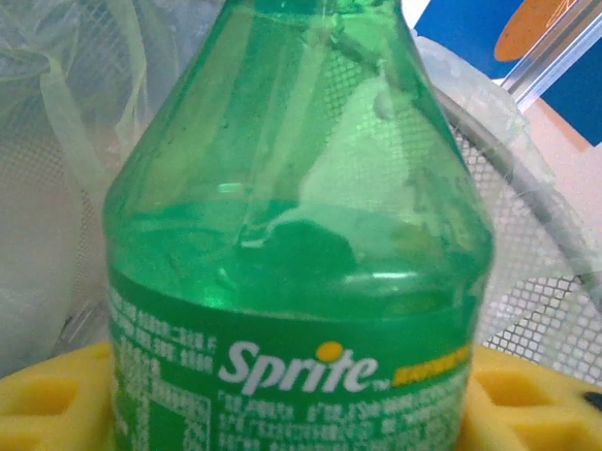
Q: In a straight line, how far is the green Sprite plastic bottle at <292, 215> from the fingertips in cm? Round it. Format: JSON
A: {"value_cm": 5}
